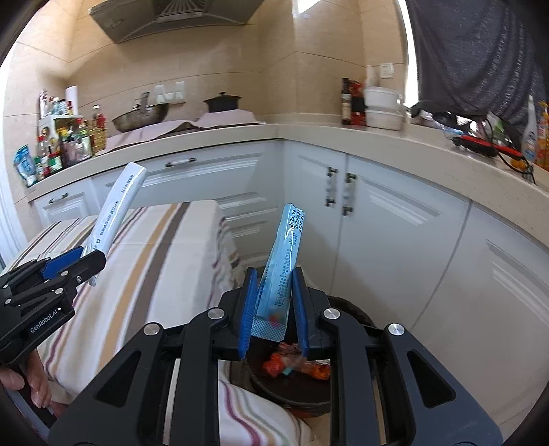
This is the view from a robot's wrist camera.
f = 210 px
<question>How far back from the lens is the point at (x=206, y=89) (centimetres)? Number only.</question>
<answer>106.7</answer>
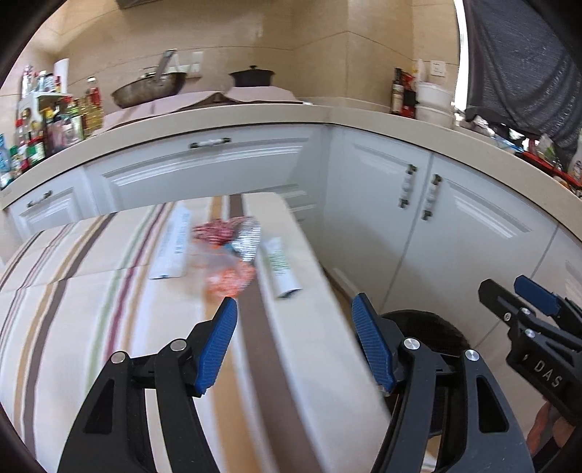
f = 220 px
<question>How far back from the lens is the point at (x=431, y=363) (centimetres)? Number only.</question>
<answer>6.1</answer>
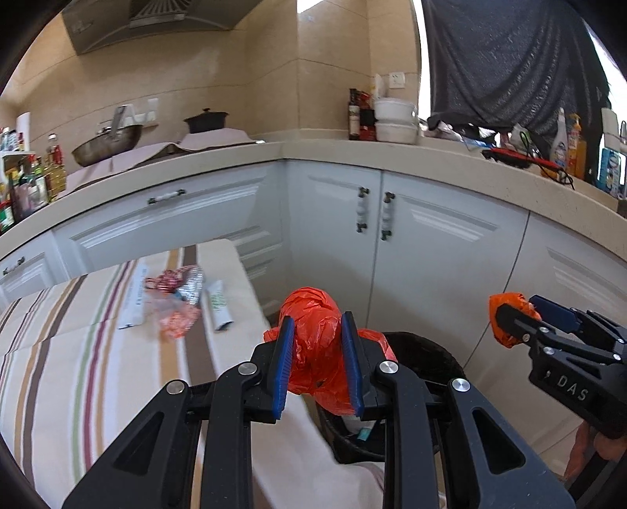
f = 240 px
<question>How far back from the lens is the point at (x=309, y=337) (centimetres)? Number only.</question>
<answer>11.3</answer>
